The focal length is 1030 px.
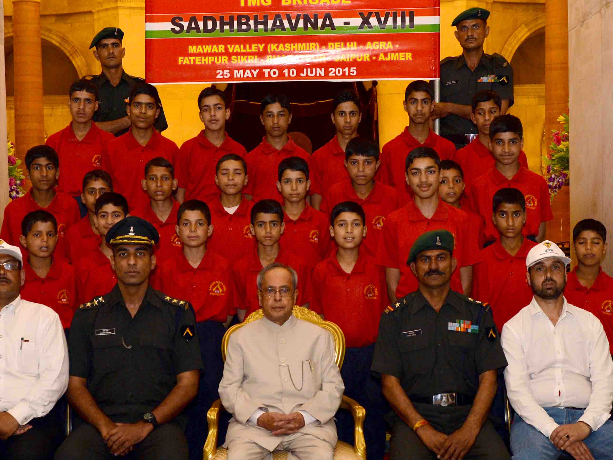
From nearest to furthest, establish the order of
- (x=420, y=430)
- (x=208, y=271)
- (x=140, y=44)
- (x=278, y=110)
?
(x=420, y=430) < (x=208, y=271) < (x=278, y=110) < (x=140, y=44)

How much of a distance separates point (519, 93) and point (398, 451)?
14235mm

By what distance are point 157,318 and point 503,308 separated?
1988 mm

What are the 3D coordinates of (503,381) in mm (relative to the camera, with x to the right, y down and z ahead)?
(961, 739, 5052)

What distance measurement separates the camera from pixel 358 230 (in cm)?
551

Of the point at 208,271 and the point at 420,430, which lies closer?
the point at 420,430

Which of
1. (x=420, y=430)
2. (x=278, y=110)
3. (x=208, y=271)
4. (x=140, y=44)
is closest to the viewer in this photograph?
(x=420, y=430)

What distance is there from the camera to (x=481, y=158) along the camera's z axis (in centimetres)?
698

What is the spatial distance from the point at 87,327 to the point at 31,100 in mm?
10417

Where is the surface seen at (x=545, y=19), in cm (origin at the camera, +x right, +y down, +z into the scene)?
(360, -318, 1577)

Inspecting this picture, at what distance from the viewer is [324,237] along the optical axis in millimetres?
6037

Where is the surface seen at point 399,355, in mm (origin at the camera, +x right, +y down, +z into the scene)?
(453, 614, 5040)

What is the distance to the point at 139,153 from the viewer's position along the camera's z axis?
688 centimetres

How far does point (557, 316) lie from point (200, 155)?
2.73m

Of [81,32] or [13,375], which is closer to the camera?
[13,375]

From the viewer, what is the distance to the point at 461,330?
16.6 feet

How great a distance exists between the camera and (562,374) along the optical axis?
498 cm

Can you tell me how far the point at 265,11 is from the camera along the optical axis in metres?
7.18

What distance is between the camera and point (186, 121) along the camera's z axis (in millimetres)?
14937

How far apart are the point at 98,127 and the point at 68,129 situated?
0.73 feet

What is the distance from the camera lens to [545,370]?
16.4 ft

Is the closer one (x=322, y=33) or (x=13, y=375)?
(x=13, y=375)

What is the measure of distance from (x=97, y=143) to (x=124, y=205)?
1553mm
